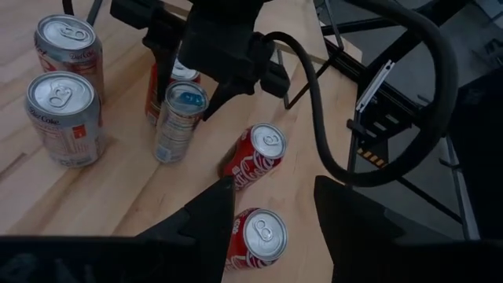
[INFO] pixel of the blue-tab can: x=179, y=118
